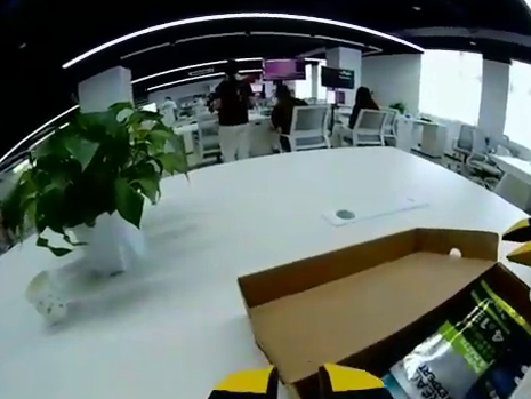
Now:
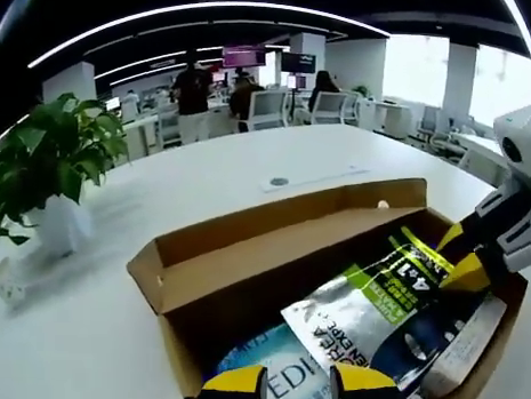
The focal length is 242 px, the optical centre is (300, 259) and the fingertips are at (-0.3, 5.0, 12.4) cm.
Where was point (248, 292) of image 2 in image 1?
[362, 347]
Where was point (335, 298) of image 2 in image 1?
[432, 353]
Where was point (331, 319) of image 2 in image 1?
[431, 372]
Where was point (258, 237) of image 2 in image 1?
[342, 279]
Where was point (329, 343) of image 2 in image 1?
[429, 393]
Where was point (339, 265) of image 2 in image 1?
[436, 323]
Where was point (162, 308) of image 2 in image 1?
[288, 376]
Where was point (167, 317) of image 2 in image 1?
[294, 385]
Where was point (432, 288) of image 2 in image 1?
[505, 339]
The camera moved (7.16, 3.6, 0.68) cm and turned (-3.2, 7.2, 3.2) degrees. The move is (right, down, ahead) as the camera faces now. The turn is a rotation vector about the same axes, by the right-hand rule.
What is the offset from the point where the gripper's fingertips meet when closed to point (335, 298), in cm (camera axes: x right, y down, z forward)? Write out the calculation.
In image 1: (432, 353)
Lens distortion: too large to triangulate
Depth by eye ≈ 19.8 cm
Right of the camera = (x − centre x) × depth ÷ focal length = (335 − 300) × 19.8 ÷ 242 = 2.9 cm
Down from the camera = (y − centre y) × depth ÷ focal length = (298 − 259) × 19.8 ÷ 242 = 3.2 cm
From the fingertips = (right, down, depth) − fingertips = (2.9, 3.2, 19.8) − (-0.3, 5.0, 12.4) = (3.2, -1.8, 7.4) cm
Would the fingertips close on that exact spot? no
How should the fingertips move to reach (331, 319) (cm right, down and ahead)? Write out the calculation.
In image 1: (431, 372)
Lens distortion: too large to triangulate
Depth by eye ≈ 18.7 cm
Right of the camera = (x − centre x) × depth ÷ focal length = (331 − 300) × 18.7 ÷ 242 = 2.4 cm
Down from the camera = (y − centre y) × depth ÷ focal length = (319 − 259) × 18.7 ÷ 242 = 4.6 cm
From the fingertips = (right, down, depth) − fingertips = (2.4, 4.6, 18.7) − (-0.3, 5.0, 12.4) = (2.7, -0.4, 6.3) cm
Would the fingertips close on that exact spot? no
